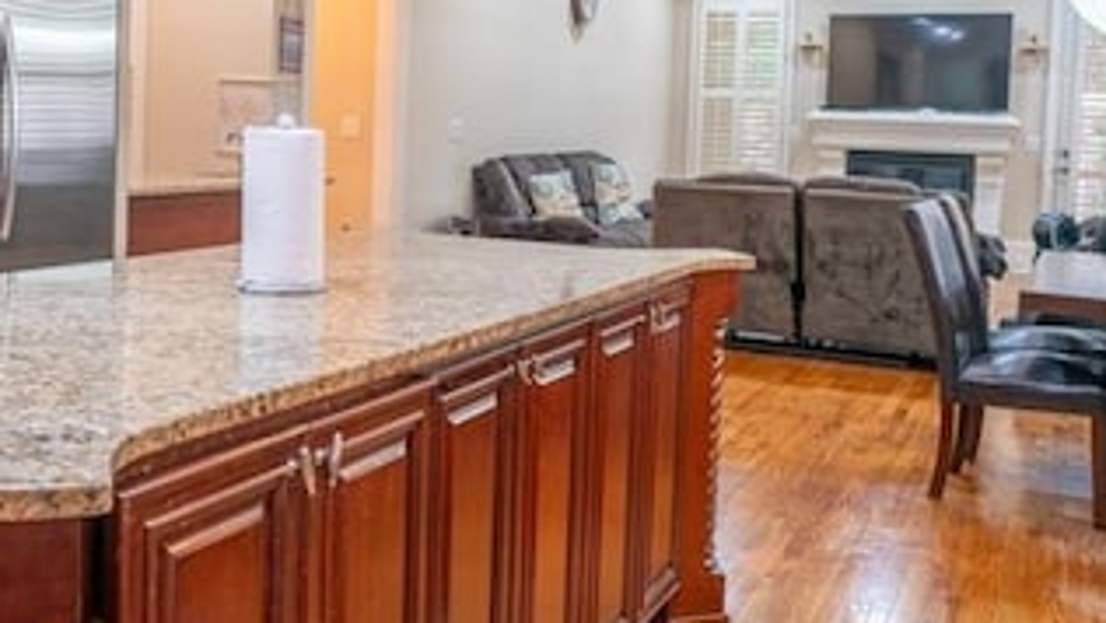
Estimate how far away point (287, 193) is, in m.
2.211
